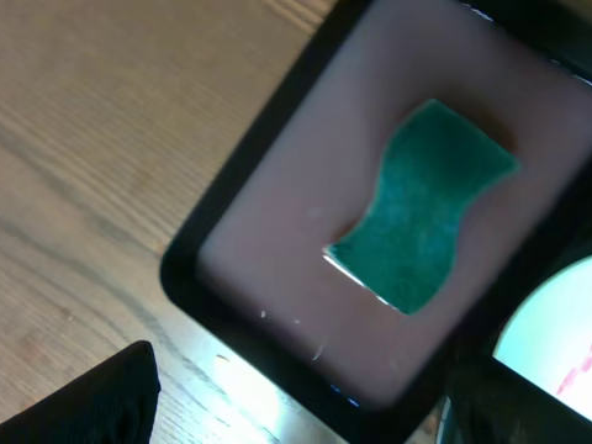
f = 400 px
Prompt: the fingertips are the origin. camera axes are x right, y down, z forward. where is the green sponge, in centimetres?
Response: [8.4, -7.0, 14.1]

